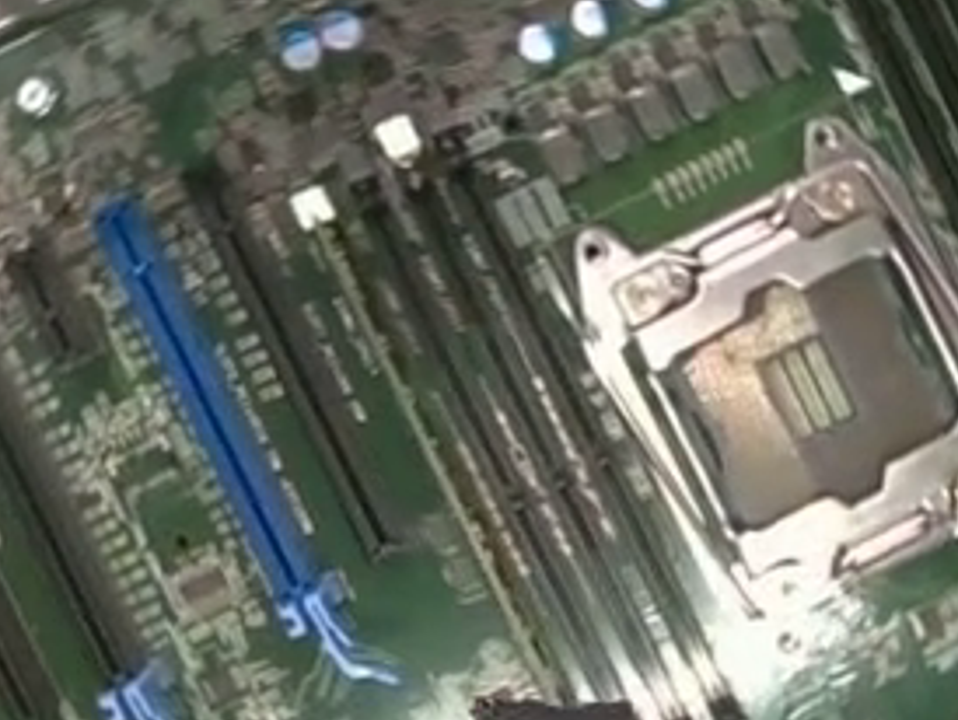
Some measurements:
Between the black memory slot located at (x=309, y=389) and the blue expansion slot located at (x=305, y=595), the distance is 4.2cm.
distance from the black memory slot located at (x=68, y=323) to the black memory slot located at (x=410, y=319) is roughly 7.2cm
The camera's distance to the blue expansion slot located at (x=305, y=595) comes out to 28.3cm.
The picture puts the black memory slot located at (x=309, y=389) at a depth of 28.8cm.
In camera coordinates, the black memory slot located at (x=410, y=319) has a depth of 29.6cm.
